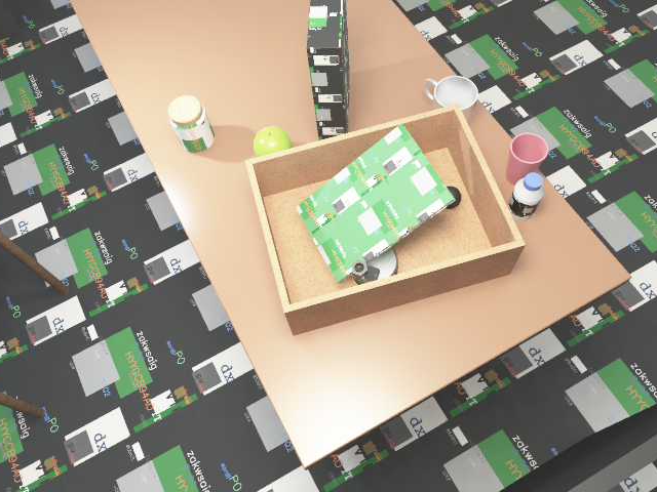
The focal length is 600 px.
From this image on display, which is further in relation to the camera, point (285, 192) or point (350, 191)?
point (285, 192)

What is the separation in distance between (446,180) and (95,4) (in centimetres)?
95.1

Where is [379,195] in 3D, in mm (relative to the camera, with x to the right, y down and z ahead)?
(88, -88, 1043)

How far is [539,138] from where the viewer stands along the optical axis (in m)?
1.090

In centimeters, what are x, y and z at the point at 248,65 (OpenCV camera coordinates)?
(-17.5, -40.0, 133.1)

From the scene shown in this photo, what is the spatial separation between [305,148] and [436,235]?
289 mm

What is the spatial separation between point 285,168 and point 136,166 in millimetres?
1144

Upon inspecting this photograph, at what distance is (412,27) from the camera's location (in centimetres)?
134.8

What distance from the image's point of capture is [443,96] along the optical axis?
1.228 metres

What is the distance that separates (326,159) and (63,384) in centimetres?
115.4

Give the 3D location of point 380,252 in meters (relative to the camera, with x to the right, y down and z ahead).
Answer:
(0.089, 0.011, 1.036)

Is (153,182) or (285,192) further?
(153,182)

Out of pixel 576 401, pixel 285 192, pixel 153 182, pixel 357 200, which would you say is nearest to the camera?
pixel 357 200

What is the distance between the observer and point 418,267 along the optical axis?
109.1 cm

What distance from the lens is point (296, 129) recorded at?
1.246m

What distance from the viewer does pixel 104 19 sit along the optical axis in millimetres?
1422

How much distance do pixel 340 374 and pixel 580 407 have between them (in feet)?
3.071

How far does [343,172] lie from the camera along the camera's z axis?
108.3 cm

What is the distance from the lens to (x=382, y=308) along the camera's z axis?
3.443 feet

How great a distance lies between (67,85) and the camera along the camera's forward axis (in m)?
2.267

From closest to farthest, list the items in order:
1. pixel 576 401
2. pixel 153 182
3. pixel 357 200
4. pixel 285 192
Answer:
pixel 357 200 → pixel 285 192 → pixel 576 401 → pixel 153 182

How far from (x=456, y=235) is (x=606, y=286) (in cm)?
27.1
